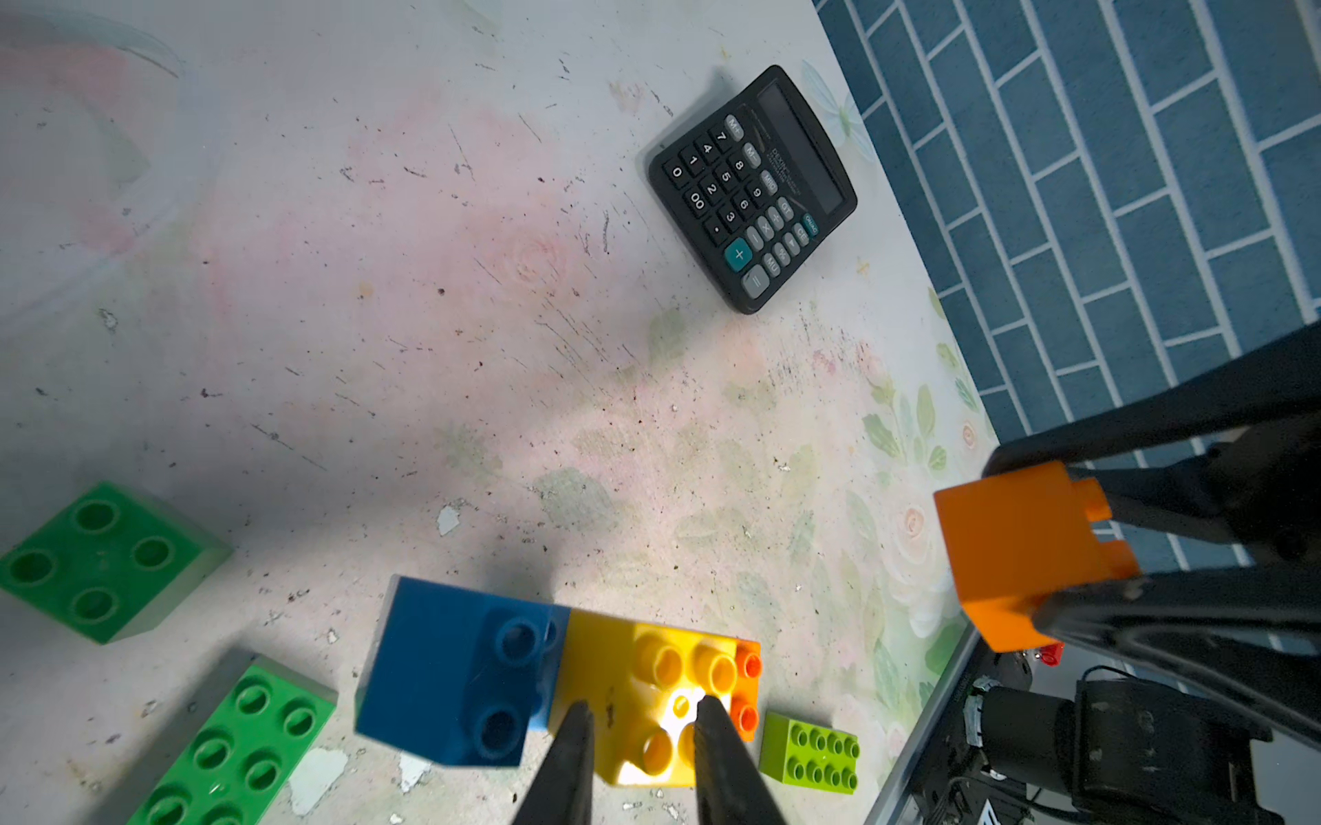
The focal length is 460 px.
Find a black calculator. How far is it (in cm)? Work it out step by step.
Pixel: (750, 181)
Opposite edges: (706, 120), (809, 254)
Size in the image = sqrt((809 - 706)^2 + (254 - 120)^2) = 169 px
Real size: about 11.8 cm
Depth = focal length * real size / size in the image = 460 * 11.8 / 169 = 32.1 cm
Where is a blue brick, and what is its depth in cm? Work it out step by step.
Pixel: (1167, 273)
Opposite edges: (1142, 207), (1189, 333)
Size in the image = sqrt((1189 - 1142)^2 + (333 - 207)^2) = 134 px
Real size: about 11.7 cm
Depth = focal length * real size / size in the image = 460 * 11.7 / 134 = 40.2 cm
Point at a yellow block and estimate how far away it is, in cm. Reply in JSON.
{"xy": [640, 668], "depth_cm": 9.8}
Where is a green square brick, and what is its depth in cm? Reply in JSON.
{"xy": [809, 757], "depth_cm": 27.2}
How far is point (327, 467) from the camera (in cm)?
19.3
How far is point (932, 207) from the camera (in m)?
0.529
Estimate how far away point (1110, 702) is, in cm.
30.6
